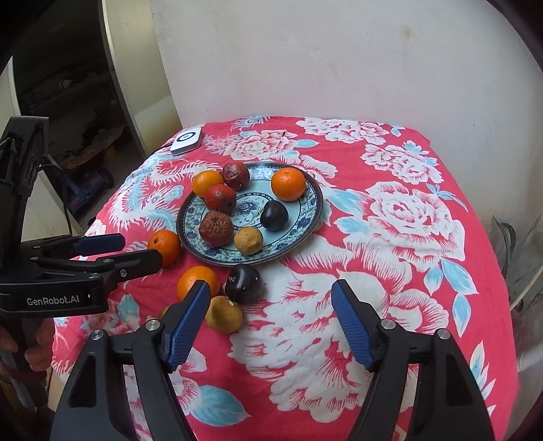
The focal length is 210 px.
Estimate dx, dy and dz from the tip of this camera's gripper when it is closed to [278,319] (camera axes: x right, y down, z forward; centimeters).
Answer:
(0.3, 2.7, 0.7)

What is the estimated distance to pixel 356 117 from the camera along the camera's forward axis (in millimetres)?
360

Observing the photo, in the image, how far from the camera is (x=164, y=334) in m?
0.065

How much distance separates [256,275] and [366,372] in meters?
0.102

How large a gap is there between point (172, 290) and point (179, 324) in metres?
0.104

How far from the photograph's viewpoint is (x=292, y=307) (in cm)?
14.1

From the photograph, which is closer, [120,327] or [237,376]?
[237,376]

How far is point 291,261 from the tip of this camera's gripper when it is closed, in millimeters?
43

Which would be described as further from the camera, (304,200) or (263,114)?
(263,114)

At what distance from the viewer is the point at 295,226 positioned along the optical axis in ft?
0.618

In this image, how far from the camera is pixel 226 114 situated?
1.362 ft

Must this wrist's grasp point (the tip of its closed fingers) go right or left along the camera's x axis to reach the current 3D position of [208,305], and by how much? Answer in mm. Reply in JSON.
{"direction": "left", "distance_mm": 36}

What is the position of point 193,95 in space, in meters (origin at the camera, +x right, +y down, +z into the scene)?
(-0.182, -0.308, 0.387)

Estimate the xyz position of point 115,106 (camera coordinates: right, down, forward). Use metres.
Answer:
(-2.093, -1.632, 1.830)

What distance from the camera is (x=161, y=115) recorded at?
49.40 inches

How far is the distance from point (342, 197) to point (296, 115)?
0.884ft

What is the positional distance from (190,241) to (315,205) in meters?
0.122

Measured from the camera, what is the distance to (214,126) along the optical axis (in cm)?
41.7

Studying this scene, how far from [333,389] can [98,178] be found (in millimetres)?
2021

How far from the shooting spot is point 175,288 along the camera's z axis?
0.163 m

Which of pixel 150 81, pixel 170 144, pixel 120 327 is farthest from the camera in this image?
pixel 150 81

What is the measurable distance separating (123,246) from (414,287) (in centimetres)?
27.7

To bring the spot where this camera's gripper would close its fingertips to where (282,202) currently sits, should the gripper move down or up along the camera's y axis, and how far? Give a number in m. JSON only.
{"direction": "up", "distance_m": 0.064}

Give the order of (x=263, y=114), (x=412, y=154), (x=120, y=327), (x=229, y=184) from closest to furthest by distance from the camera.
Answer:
(x=120, y=327) < (x=229, y=184) < (x=412, y=154) < (x=263, y=114)

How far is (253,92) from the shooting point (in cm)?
36.8

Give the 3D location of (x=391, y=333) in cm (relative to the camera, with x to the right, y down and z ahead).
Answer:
(4.6, 4.1, 6.4)

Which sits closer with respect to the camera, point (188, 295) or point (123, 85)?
point (188, 295)
